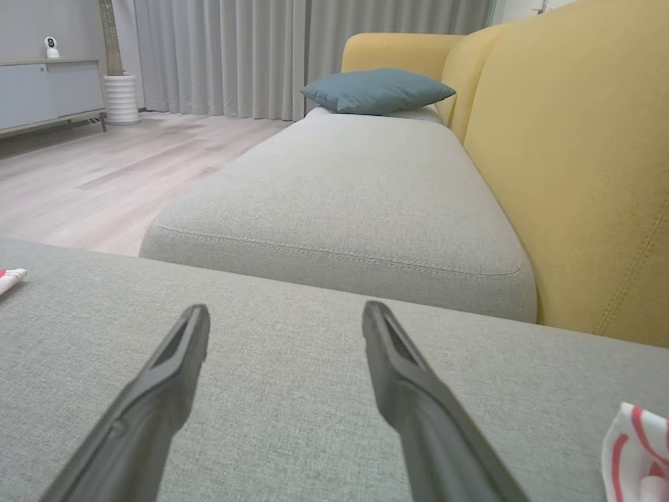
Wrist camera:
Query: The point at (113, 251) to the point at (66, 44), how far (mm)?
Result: About 2556 millimeters.
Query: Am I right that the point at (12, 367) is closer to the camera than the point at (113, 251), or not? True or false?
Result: True.
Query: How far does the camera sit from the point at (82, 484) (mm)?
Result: About 51 millimeters.
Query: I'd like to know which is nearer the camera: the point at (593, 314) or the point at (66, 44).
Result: The point at (593, 314).
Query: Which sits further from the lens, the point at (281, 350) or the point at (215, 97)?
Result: The point at (215, 97).
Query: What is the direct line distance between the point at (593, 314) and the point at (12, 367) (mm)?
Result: About 534 millimeters.
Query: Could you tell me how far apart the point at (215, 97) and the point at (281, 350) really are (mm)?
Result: About 3874 millimeters.
